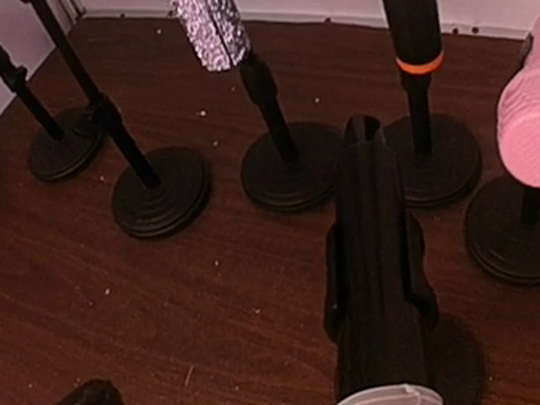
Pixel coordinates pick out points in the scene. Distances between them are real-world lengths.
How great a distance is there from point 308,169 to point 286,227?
0.06m

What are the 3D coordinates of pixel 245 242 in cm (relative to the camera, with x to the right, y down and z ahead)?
(-2.3, 3.8, 51.2)

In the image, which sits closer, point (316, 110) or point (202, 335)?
point (202, 335)

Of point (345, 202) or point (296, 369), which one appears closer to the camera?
point (345, 202)

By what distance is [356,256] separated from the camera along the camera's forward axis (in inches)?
8.16

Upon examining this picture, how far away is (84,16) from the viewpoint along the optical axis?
90.1cm

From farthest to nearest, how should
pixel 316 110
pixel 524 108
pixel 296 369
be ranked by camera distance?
pixel 316 110, pixel 296 369, pixel 524 108

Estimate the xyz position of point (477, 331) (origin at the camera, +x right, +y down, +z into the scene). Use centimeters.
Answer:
(16.1, 10.6, 40.0)

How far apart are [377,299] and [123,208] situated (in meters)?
0.42

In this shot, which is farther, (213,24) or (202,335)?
(202,335)

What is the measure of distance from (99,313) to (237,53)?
303 millimetres

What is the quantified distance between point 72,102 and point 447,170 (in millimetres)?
518

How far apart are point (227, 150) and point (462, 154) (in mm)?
250

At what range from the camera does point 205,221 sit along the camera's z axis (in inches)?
21.20

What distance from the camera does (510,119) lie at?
19.0 centimetres

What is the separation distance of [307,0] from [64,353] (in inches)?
20.90

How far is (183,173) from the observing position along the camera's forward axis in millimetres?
559

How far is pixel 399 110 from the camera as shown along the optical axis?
55.0 cm

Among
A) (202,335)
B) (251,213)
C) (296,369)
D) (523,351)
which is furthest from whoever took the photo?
(251,213)

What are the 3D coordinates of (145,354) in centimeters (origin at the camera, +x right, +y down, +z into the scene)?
(-11.4, 13.9, 47.1)

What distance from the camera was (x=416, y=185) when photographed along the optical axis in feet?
1.55

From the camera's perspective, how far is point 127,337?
48.6 cm

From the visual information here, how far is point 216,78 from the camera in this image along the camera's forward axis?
2.172 feet
